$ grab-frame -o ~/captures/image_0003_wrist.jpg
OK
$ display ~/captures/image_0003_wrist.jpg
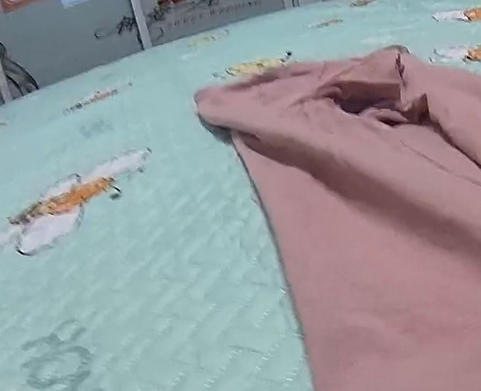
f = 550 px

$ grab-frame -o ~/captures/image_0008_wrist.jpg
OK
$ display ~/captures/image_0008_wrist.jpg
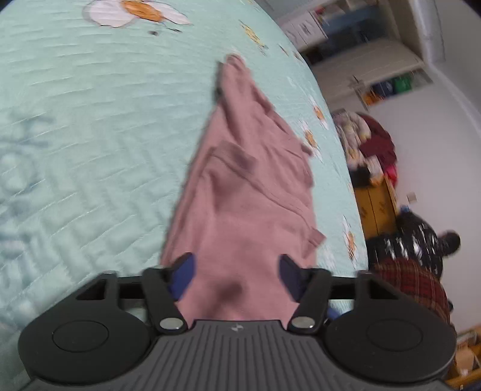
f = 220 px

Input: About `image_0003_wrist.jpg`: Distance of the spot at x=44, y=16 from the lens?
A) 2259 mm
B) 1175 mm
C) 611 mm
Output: A)
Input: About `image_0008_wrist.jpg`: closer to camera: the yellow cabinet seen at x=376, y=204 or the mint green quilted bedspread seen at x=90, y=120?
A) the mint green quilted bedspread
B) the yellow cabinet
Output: A)
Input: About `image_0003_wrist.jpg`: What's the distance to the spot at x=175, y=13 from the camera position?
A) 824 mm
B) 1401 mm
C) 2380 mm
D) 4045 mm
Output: C)
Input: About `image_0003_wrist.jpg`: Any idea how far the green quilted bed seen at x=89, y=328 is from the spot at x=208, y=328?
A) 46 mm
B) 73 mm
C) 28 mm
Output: B)
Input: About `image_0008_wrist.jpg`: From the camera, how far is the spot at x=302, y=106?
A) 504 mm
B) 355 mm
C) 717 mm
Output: C)
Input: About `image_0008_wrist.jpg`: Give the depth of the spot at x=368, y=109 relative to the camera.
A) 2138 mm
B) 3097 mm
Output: A)
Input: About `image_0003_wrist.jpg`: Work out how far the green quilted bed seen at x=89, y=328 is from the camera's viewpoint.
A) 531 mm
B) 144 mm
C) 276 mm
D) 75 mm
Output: C)
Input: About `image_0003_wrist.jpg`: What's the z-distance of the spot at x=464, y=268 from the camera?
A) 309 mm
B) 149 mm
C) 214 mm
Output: C)
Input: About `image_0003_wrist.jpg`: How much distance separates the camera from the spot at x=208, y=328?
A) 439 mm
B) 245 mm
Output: B)
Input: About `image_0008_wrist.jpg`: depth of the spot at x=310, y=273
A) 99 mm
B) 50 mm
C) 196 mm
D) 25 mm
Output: A)
